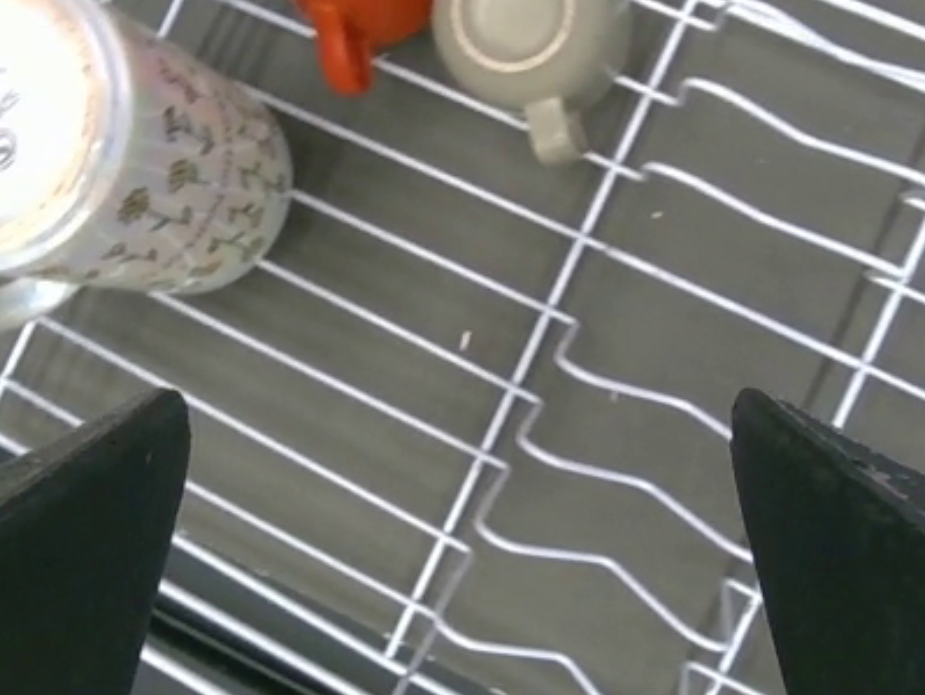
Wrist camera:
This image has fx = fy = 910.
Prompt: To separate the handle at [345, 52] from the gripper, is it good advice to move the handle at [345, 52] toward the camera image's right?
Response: No

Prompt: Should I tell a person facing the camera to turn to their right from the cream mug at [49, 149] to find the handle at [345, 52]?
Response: No

